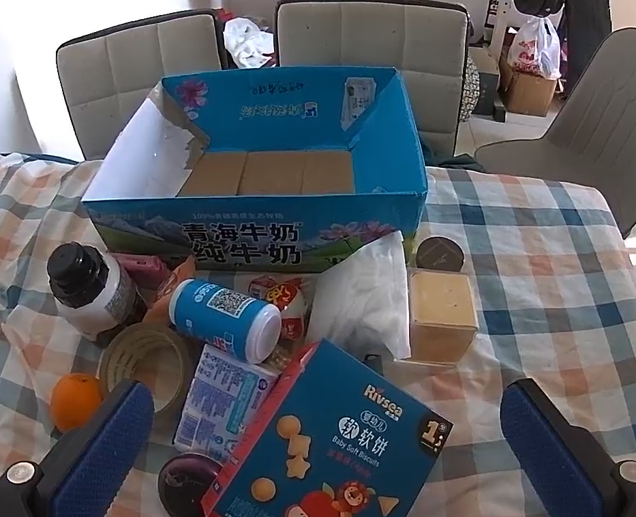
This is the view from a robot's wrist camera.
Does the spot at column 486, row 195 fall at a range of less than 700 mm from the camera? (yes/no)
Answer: yes
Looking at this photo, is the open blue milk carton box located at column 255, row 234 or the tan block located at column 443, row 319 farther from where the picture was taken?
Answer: the open blue milk carton box
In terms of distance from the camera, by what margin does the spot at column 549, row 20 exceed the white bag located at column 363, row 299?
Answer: approximately 1302 mm
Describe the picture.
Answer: A robot's gripper reaches over a table with a checked cloth, where an open blue box stands behind a cluster of items including a biscuit box, a roll of tape, an orange and a dark-capped bottle.
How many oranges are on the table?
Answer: There is one orange on the table.
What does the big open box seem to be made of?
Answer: It seems to be made of cardboard.
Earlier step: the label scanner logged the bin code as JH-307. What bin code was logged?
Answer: The logged bin code was JH-307.
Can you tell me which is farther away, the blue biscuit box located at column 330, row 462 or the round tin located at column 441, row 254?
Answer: the round tin
